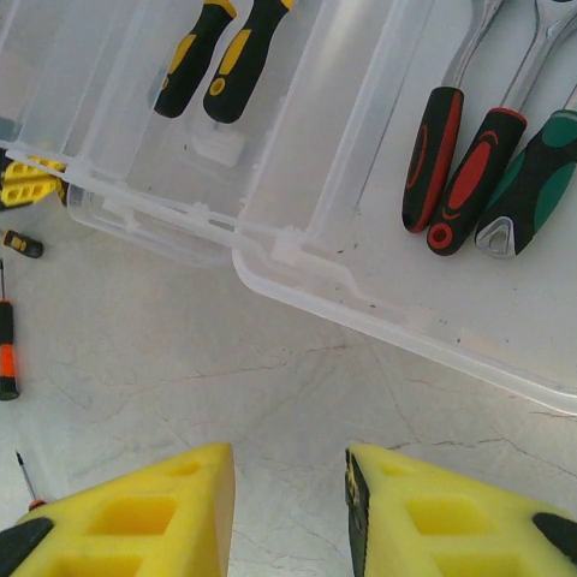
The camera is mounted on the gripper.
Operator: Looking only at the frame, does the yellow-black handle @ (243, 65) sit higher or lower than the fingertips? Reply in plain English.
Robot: The yellow-black handle @ (243, 65) is higher in the frame.
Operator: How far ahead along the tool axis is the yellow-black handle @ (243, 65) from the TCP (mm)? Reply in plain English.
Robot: Counting only the direction the gripper points, the yellow-black handle @ (243, 65) is ahead of the jaw tips by 150mm.
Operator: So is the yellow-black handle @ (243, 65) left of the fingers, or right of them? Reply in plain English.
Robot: With the gripper as reference, the yellow-black handle @ (243, 65) sits to the left.
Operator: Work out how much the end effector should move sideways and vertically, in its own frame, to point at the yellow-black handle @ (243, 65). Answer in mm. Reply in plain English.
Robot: The sideways and vertical offset from the gripper's axis to the yellow-black handle @ (243, 65) is 18mm left and 70mm up.
